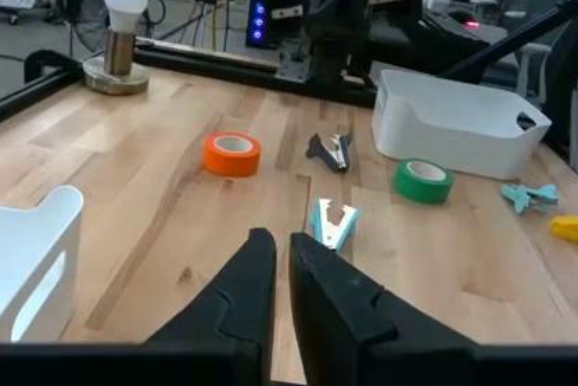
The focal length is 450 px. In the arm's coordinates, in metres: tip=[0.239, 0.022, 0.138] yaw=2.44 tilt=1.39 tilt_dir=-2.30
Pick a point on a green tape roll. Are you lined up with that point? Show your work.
Green tape roll: at (423, 181)
Spot straight below the gripper: below the picture
Error right in the picture ≈ 0.210 m
Error up in the picture ≈ 0.333 m
Picture right, in the arm's axes = (cos(yaw), sin(yaw)) = (cos(2.44), sin(2.44)) = (-0.764, 0.645)
Picture up, in the arm's axes = (-sin(yaw), cos(yaw)) = (-0.645, -0.764)
Move = error right × picture right + error up × picture up = 0.210 × (-0.764, 0.645) + 0.333 × (-0.645, -0.764) = (-0.375, -0.119) m
Goal = tip + move = (0.239, 0.022) + (-0.375, -0.119) = (-0.136, -0.097) m
Distance to move = √((-0.375)² + (-0.119)²) = 0.393 m
Lined up (within 0.02 m)? 0.393 ≥ 0.02, so no
